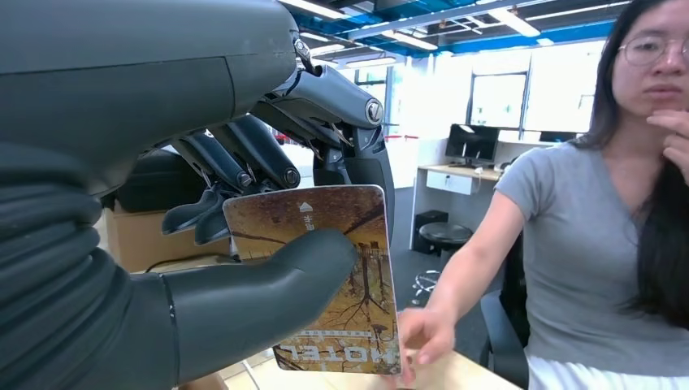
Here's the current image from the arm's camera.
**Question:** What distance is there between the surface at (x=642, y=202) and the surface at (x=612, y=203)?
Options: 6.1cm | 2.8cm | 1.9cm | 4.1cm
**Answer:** 4.1cm

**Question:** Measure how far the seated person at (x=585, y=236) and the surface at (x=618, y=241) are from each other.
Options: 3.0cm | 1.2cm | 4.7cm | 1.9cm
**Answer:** 4.7cm

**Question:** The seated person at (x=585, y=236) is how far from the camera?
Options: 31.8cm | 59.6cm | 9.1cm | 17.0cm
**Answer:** 59.6cm

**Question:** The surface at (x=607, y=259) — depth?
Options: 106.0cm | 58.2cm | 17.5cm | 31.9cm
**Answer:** 58.2cm

